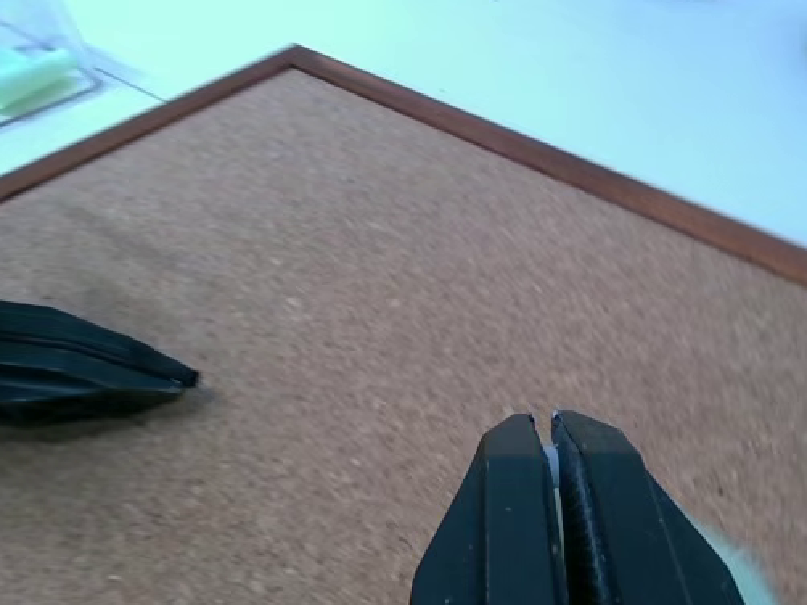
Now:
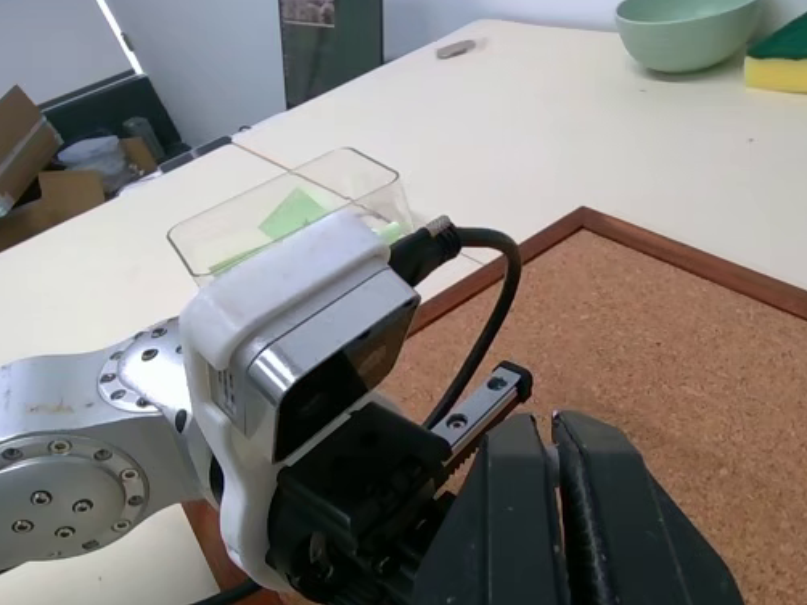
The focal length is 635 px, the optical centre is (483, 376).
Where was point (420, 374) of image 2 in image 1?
[66, 217]
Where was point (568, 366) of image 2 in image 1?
[246, 204]
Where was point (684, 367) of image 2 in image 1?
[373, 203]
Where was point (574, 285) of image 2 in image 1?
[272, 124]
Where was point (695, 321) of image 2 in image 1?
[394, 158]
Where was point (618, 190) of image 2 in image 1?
[346, 38]
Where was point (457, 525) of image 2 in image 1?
on the gripper
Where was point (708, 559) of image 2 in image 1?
on the gripper
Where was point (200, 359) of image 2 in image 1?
out of view
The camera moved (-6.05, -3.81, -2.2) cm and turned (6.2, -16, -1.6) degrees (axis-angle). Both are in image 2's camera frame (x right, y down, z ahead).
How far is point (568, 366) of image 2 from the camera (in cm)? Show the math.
Same point in image 1: (246, 204)
Lens distortion: small
Corrected for the turn = (246, 204) rotated by (-6.2, 16, 1.6) degrees = (440, 281)
Disparity in x = 440 − 568 = -128 px
Pixels from centre = 440 − 483 = -43 px
Depth = (focal length × move right − pixels from centre × move ahead) / disparity = (635 × (-6.05) − (-43) × (-2.2)) / (-128) = (-3841.75 − 94.6) / (-128) = -3936.35 / (-128) = 30.8 cm
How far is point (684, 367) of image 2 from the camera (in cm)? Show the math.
Same point in image 1: (373, 203)
Lens distortion: small
Corrected for the turn = (373, 203) rotated by (-6.2, 16, 1.6) degrees = (556, 276)
Disparity in x = 556 − 684 = -128 px
Pixels from centre = 556 − 483 = 73 px
Depth = (focal length × move right − pixels from centre × move ahead) / disparity = (635 × (-6.05) − 73 × (-2.2)) / (-128) = (-3841.75 − (-160.6)) / (-128) = -3681.15 / (-128) = 28.8 cm
